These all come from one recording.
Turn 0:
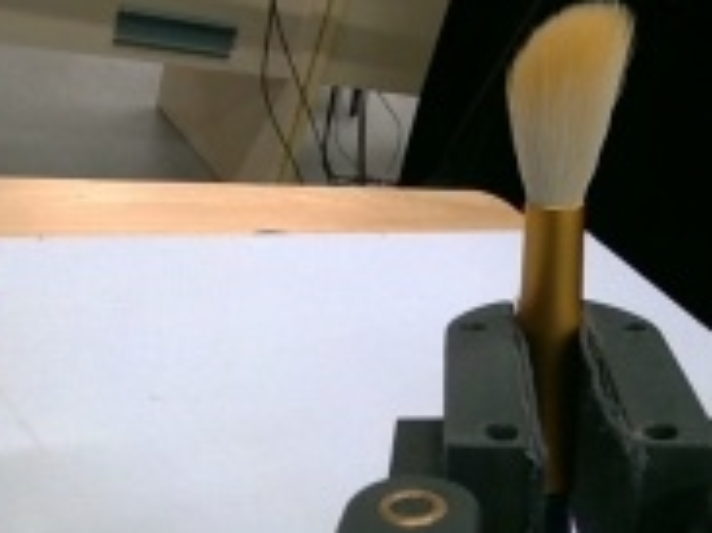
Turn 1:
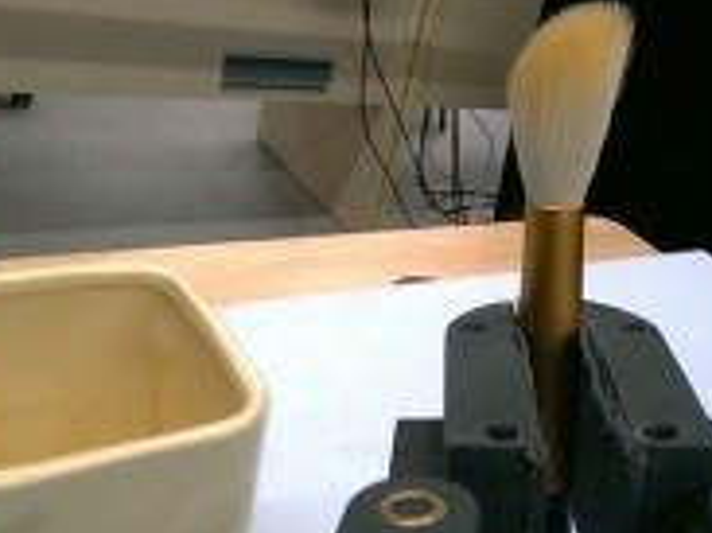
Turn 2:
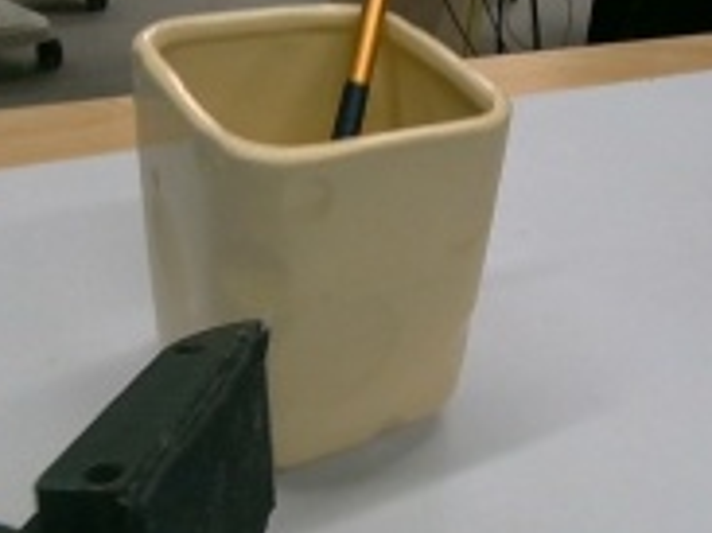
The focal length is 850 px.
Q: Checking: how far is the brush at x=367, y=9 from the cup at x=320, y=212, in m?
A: The distance is about 0.09 meters.
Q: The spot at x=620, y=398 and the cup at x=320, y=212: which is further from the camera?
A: The spot at x=620, y=398 is the farther one.
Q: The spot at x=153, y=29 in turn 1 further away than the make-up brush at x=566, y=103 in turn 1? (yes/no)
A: yes
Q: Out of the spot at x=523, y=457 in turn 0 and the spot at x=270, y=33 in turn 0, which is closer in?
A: The spot at x=523, y=457 in turn 0, it seems.
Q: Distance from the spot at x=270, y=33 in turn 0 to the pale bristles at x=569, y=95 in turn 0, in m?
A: ~1.54 meters
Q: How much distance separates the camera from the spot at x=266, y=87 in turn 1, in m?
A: 1.55 meters or so.
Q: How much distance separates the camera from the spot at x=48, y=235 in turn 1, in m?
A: Roughly 1.59 meters.
